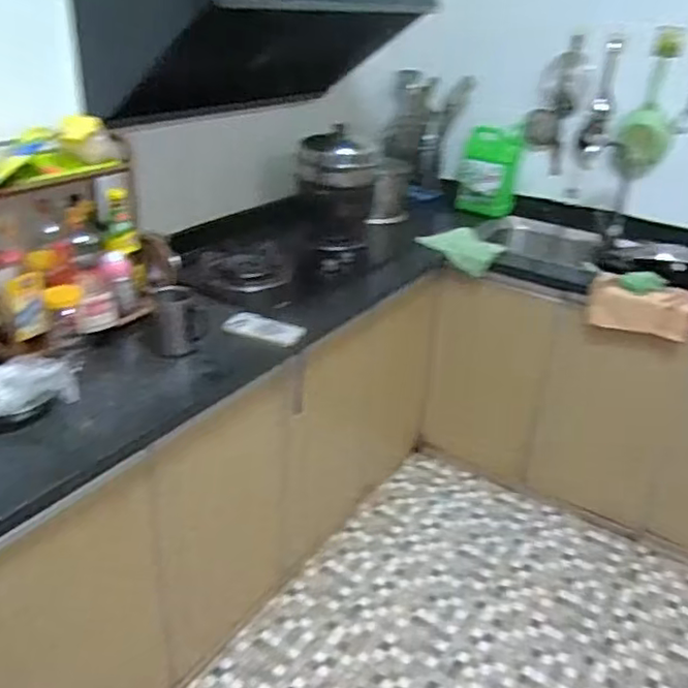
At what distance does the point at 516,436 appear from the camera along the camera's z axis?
208.9 cm

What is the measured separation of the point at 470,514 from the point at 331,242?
94.8 centimetres

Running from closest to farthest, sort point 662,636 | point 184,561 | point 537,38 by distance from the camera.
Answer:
point 184,561 → point 662,636 → point 537,38

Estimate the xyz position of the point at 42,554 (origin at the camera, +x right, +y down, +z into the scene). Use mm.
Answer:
(-472, 330, 1024)

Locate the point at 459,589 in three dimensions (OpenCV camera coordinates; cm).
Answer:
(31.1, 66.4, 177.1)

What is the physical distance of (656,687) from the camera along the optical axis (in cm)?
154.9

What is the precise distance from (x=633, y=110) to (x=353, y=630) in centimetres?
170.3

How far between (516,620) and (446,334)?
0.86m

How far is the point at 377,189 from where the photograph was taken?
1.99 m

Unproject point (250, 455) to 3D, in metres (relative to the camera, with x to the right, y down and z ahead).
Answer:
(-0.205, 0.244, 1.435)

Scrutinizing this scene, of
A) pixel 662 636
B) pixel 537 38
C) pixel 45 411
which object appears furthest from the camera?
pixel 537 38

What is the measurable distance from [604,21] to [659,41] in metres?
0.17

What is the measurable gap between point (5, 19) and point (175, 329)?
2.135 feet

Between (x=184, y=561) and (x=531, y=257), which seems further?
(x=531, y=257)

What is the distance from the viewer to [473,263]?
74.42 inches

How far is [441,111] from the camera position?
2252 mm

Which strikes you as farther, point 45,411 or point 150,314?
point 150,314

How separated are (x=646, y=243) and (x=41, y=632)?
182.3 cm

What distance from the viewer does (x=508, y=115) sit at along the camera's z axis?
85.09 inches

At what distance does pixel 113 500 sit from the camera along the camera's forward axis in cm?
113.2

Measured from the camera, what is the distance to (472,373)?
2.10 m

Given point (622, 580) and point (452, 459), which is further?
point (452, 459)

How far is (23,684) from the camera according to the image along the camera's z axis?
1110 millimetres
